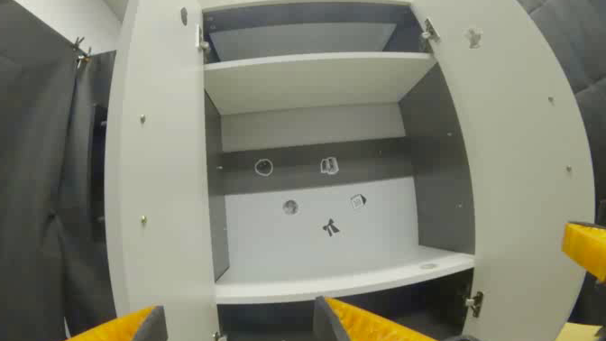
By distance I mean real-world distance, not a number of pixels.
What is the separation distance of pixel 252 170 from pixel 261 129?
0.451 ft

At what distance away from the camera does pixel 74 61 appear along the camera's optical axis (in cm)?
112.6

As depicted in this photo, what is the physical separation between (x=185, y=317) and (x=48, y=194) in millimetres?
1085

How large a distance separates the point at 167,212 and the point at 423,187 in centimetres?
63.1

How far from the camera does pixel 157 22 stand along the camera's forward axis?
305 mm

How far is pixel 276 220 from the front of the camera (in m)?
0.748

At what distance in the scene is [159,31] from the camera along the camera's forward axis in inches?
12.33

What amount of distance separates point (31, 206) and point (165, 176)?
99.9cm

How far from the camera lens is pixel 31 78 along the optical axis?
29.84 inches

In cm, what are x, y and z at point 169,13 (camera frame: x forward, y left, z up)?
(35.4, 19.7, 28.8)

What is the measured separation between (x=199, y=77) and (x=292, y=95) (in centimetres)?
27.9

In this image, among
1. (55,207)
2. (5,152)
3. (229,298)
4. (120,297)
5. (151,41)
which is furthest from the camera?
(55,207)

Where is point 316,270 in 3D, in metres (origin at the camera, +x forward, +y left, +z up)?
(0.723, -0.048, -0.300)

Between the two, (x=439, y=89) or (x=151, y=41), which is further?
(x=439, y=89)

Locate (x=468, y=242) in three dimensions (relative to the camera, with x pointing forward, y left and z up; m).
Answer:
(0.493, -0.343, -0.161)

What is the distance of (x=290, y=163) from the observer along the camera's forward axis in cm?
78.5

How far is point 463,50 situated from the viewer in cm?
44.6

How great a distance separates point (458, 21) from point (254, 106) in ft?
1.984

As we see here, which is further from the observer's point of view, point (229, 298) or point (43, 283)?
point (43, 283)

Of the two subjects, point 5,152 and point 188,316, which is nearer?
point 188,316

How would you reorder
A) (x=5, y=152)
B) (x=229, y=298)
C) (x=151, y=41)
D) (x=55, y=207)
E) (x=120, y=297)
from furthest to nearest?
(x=55, y=207) → (x=5, y=152) → (x=229, y=298) → (x=151, y=41) → (x=120, y=297)

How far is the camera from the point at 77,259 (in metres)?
0.931

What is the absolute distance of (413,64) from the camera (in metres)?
0.612
